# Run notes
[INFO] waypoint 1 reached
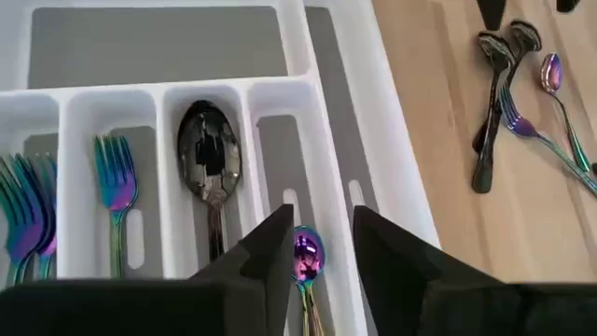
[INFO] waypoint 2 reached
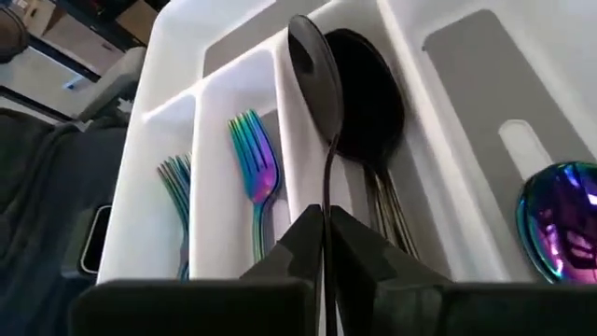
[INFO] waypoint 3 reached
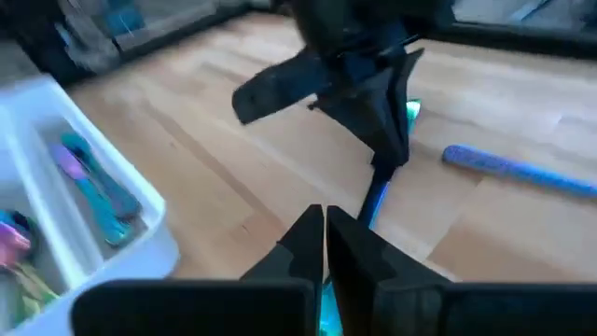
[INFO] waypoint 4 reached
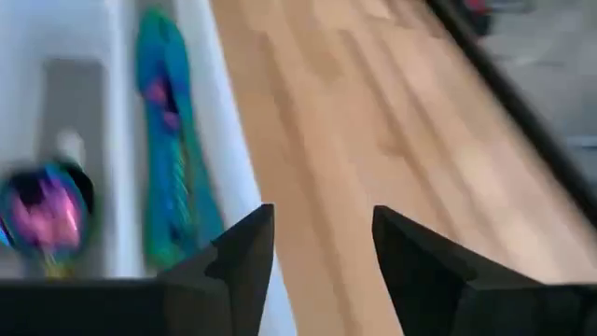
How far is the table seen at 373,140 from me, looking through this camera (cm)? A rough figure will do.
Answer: 27 centimeters
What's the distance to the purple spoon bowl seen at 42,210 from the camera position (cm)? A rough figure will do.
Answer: 14 centimeters
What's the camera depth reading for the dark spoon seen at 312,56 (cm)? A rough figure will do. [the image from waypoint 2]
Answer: 13 centimeters
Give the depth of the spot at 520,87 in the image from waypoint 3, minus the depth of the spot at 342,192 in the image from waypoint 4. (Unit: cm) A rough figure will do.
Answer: 4 centimeters
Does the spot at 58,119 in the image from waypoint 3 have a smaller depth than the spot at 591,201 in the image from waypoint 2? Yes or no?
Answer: No
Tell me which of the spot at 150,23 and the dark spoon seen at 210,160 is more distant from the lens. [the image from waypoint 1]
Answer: The spot at 150,23
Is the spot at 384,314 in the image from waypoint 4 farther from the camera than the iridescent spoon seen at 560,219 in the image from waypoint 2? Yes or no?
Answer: Yes
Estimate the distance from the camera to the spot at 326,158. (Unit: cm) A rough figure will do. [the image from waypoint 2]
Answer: 15 centimeters
